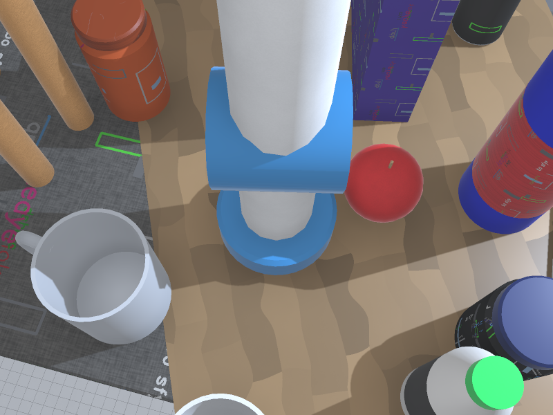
Prompt: Give me the depth of the bottle seen at <463, 385>. (Unit: centimeters) Roughly is fine.
Response: Approx. 36 cm.

Prompt: Which is farther from the spot the photo was taken from, the jar seen at <122, 56> or the spot at pixel <489, 129>?
Response: The spot at pixel <489, 129>.

Prompt: Distance of the mug seen at <99, 275> from camera < 30 cm?
Response: Nope.

